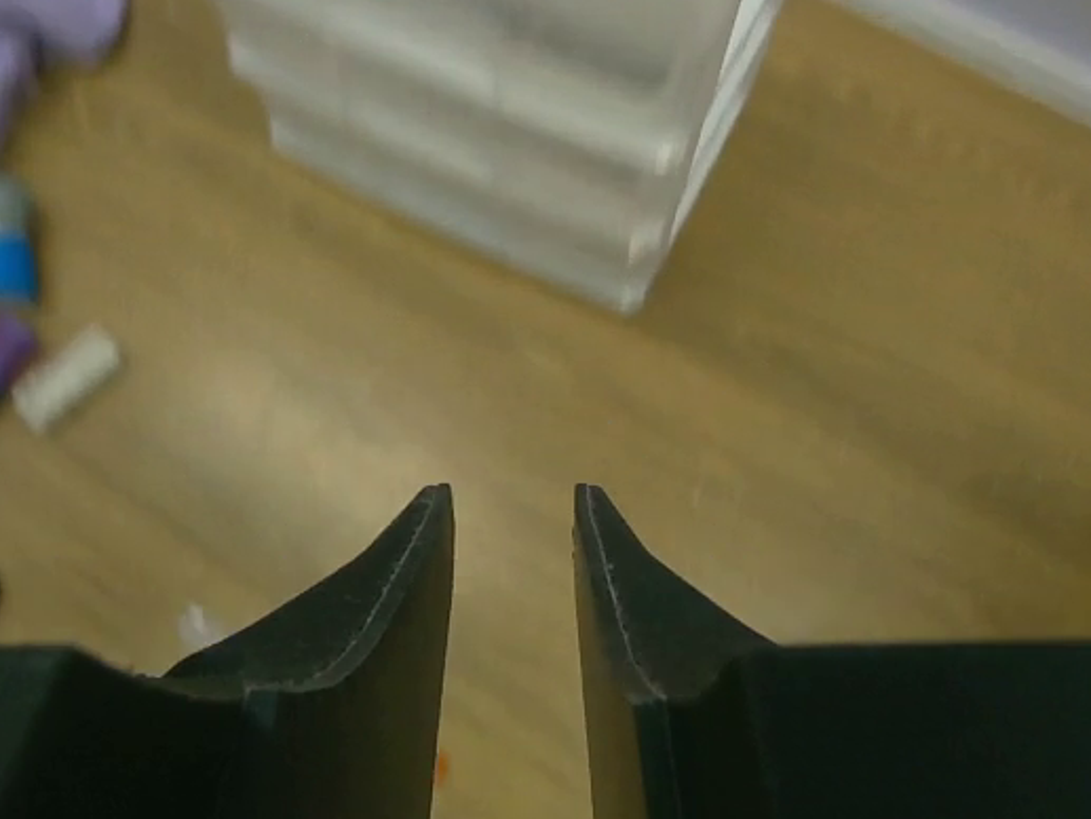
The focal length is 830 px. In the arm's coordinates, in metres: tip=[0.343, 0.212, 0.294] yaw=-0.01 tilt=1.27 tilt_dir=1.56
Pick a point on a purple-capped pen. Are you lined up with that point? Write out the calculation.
Purple-capped pen: at (3, 349)
Going straight down, the gripper lands at: (536, 655)
Gap right in the picture ~ -0.274 m
Gap up in the picture ~ 0.150 m
Picture right, in the arm's axes = (cos(yaw), sin(yaw)) = (cos(-0.01), sin(-0.01)) = (1.000, -0.010)
Picture up, in the arm's axes = (-sin(yaw), cos(yaw)) = (0.010, 1.000)
Move = gap right * picture right + gap up * picture up = -0.274 * (1.000, -0.010) + 0.150 * (0.010, 1.000) = (-0.273, 0.153) m
Goal = tip + move = (0.343, 0.212) + (-0.273, 0.153) = (0.070, 0.365) m
Length of the move = sqrt((-0.273)**2 + 0.153**2) = 0.313 m
Lined up (within 0.02 m)? 0.313 >= 0.02, so no
